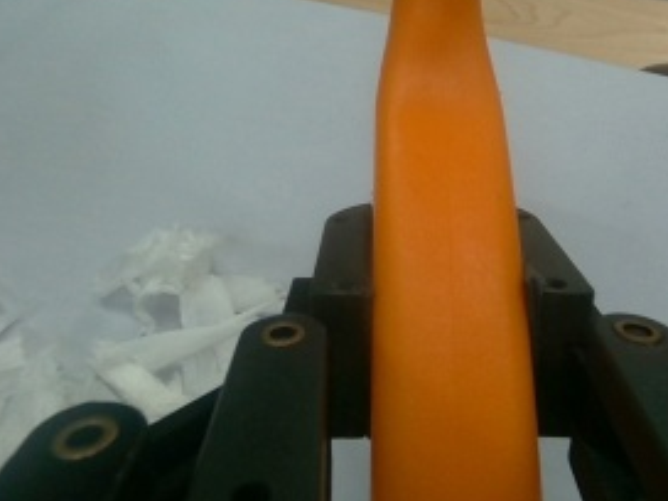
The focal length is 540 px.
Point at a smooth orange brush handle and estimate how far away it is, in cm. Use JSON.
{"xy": [455, 406], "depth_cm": 7.0}
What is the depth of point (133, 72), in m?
0.32
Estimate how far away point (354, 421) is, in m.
0.08
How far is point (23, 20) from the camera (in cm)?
37.4
